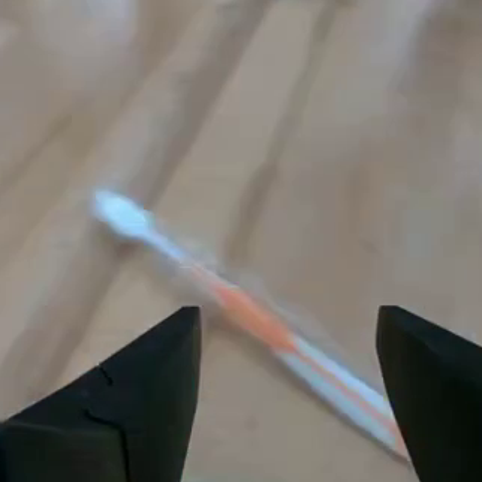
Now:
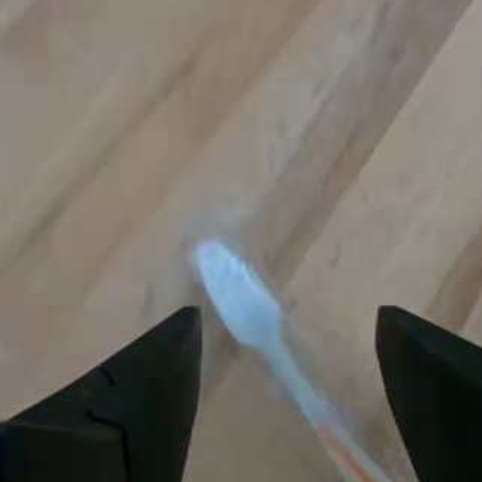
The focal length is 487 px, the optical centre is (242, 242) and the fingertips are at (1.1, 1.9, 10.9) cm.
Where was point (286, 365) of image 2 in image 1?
[161, 243]
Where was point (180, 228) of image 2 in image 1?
[82, 194]
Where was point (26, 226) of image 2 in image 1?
out of view
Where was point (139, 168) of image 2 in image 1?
[47, 171]
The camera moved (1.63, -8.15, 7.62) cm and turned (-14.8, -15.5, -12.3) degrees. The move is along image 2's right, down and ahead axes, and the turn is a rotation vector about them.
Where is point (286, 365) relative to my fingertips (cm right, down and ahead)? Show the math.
In image 1: (161, 243)
Lens distortion: small
With the camera's turn undone = (161, 243) rotated by (14.8, 15.5, 12.3) degrees = (309, 111)
Parallax in y = 111 − 365 = -254 px
Pixels from centre = 111 − 242 = -131 px
Depth = (focal length × move down − pixels from centre × move ahead) ÷ parallax = (487 × (-8.15) − (-131) × 7.62) ÷ (-254) = (-3969.05 − (-998.22)) ÷ (-254) = -2970.83 ÷ (-254) = 11.7 cm
Right of the camera = (x − centre x) × depth ÷ focal length = (286 − 242) × 11.7 ÷ 487 = 1.1 cm
Down from the camera = (y − centre y) × depth ÷ focal length = (365 − 242) × 11.7 ÷ 487 = 3.0 cm
From the fingertips = (right, down, depth) − fingertips = (1.1, 3.0, 11.7) − (1.1, 1.9, 10.9) = (0.0, 1.1, 0.8) cm
Is that point where the fingertips would close? maybe
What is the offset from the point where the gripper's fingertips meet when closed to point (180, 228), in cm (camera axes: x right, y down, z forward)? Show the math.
In image 1: (82, 194)
Lens distortion: small
With the camera's turn undone = (82, 194) rotated by (14.8, 15.5, 12.3) degrees = (241, 46)
Parallax in y = 46 − 228 = -182 px
Pixels from centre = 46 − 242 = -196 px
Depth = (focal length × move down − pixels from centre × move ahead) ÷ parallax = (487 × (-8.15) − (-196) × 7.62) ÷ (-182) = (-3969.05 − (-1493.52)) ÷ (-182) = -2475.53 ÷ (-182) = 13.6 cm
Right of the camera = (x − centre x) × depth ÷ focal length = (180 − 242) × 13.6 ÷ 487 = -1.7 cm
Down from the camera = (y − centre y) × depth ÷ focal length = (228 − 242) × 13.6 ÷ 487 = -0.4 cm
From the fingertips = (right, down, depth) − fingertips = (-1.7, -0.4, 13.6) − (1.1, 1.9, 10.9) = (-2.8, -2.3, 2.7) cm
Is that point where the fingertips would close? no
